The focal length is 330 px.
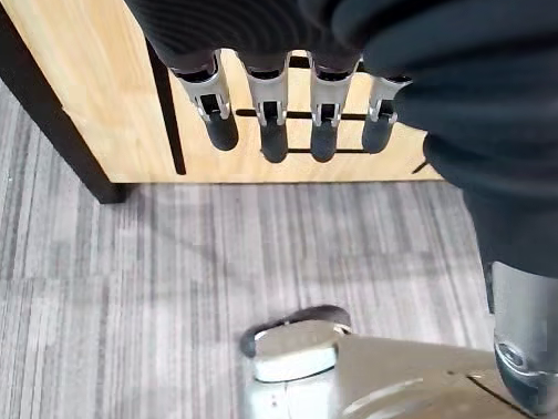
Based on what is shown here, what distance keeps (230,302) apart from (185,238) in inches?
5.53

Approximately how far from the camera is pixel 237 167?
1.830 ft

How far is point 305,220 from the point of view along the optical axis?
650 millimetres

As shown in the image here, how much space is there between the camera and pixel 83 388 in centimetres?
51.7

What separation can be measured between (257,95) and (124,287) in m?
0.508

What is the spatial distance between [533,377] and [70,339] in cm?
62.7

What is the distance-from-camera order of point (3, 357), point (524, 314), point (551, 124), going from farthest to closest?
1. point (3, 357)
2. point (524, 314)
3. point (551, 124)

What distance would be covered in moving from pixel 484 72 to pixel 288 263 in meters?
0.583

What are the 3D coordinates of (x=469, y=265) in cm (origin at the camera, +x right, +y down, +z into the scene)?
(39.4, 11.5, 64.7)

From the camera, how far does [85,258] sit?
0.580 metres

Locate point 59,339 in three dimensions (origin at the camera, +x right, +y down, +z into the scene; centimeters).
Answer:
(-34.1, 20.4, 53.5)

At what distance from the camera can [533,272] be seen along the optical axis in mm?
58

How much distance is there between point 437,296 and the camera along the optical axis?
61.8 cm

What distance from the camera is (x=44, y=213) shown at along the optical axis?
59.4 centimetres

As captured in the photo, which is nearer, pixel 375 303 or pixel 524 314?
pixel 524 314

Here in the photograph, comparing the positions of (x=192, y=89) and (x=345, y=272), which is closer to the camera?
(x=192, y=89)

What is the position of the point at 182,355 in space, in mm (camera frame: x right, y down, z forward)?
(-158, 239, 543)

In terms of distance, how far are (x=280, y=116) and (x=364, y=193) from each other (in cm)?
53.9

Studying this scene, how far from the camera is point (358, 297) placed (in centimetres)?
60.0

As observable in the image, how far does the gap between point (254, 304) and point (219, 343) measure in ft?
0.277

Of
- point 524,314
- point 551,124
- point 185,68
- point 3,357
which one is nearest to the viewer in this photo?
point 551,124

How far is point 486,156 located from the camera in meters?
0.049
